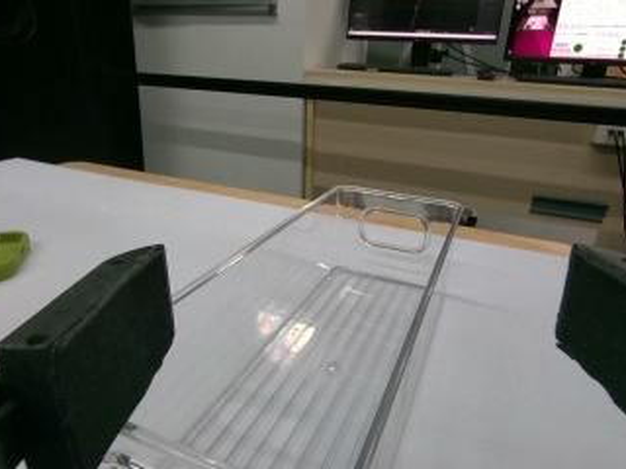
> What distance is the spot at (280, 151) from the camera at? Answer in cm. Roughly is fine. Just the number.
161
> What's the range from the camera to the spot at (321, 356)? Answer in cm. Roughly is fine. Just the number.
25
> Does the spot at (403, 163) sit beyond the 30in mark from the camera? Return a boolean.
True
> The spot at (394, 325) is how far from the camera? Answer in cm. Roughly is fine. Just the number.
28
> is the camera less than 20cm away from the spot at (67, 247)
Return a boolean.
False
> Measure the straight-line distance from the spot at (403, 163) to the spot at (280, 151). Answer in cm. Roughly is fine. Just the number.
47
